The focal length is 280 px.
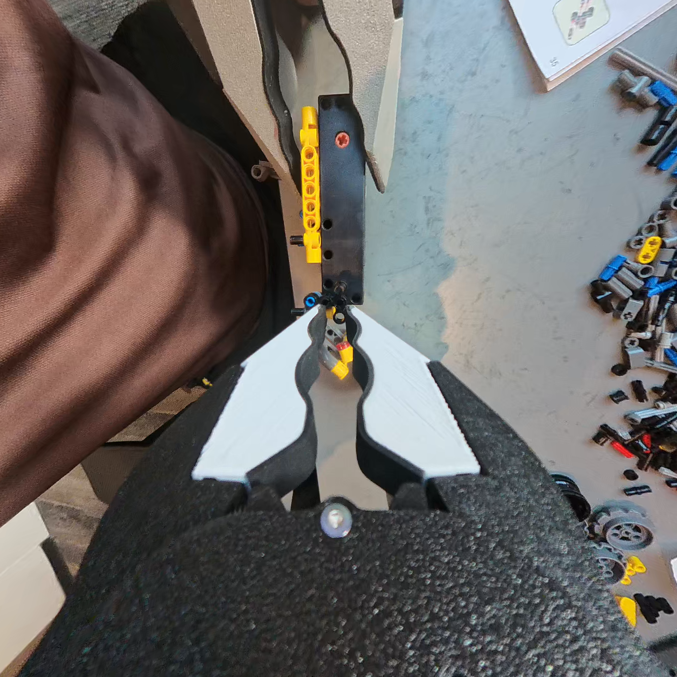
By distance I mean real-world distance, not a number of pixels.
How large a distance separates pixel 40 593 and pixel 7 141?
2958mm

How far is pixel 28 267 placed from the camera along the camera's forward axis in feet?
0.56

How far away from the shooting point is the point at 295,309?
163mm

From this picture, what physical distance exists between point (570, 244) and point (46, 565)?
10.030ft

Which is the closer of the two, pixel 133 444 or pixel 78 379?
pixel 78 379

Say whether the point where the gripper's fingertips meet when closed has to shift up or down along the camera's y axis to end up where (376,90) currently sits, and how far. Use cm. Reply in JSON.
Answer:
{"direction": "up", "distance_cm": 9.1}

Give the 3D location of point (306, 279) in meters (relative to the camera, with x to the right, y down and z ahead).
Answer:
(-0.027, -0.049, 0.235)

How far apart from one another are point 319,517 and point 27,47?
303 millimetres

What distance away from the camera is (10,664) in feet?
5.84

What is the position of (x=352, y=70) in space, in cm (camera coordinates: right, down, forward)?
(0.6, -11.0, 11.7)

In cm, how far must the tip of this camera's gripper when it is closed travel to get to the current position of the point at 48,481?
23.4

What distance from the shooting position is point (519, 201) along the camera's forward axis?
0.604 feet

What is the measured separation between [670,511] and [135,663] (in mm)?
353

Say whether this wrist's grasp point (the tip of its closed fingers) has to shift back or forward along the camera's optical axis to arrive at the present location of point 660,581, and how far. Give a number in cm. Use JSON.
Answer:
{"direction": "forward", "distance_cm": 9.0}

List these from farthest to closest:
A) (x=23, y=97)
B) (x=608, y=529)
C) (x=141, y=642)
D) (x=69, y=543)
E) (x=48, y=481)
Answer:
(x=69, y=543) > (x=608, y=529) > (x=48, y=481) > (x=23, y=97) > (x=141, y=642)

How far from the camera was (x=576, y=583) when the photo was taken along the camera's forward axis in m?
0.05

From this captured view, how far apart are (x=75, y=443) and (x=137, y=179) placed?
200 mm

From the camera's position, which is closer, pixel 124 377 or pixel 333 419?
pixel 124 377

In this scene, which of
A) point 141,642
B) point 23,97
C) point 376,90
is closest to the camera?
point 141,642

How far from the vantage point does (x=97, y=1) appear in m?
0.84

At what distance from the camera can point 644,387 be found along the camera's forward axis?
197 mm

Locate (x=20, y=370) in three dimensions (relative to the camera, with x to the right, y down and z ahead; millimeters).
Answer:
(-187, 19, 167)

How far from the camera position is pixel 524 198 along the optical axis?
18.3 centimetres

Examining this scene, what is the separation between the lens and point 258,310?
353mm

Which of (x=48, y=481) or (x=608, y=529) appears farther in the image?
(x=608, y=529)

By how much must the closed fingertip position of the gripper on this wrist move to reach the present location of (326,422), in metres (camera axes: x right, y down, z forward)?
(-0.011, 0.095, 0.123)

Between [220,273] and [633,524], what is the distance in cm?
40.2
